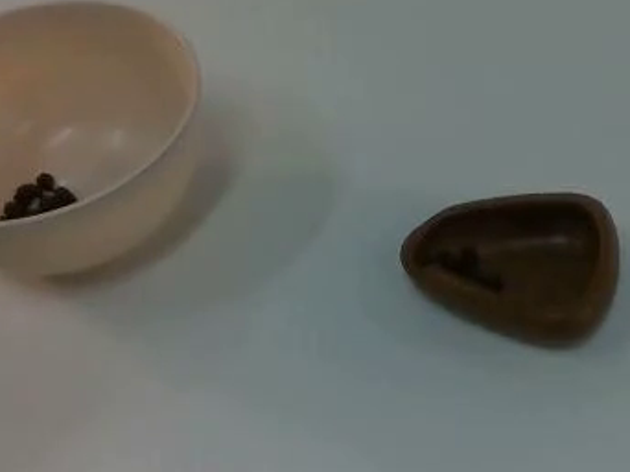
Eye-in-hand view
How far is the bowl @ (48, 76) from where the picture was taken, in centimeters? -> roughly 55.8 cm
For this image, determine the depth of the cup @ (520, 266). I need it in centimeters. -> roughly 49.7 cm
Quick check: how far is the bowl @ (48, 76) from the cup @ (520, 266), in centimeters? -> roughly 25.5 cm
